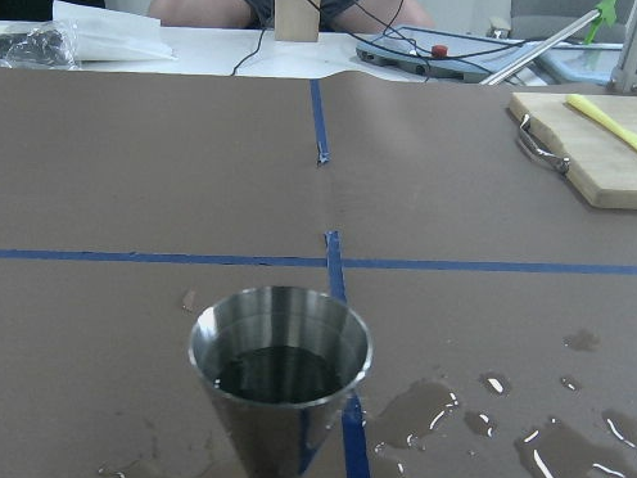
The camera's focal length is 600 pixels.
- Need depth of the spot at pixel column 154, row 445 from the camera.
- About 262 millimetres
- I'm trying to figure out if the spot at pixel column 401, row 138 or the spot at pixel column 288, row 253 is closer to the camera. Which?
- The spot at pixel column 288, row 253
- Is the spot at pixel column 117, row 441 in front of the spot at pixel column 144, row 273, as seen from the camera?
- Yes
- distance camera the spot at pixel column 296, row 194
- About 477 millimetres
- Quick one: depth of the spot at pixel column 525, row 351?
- About 333 millimetres
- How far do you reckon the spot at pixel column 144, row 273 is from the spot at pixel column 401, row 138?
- About 312 millimetres
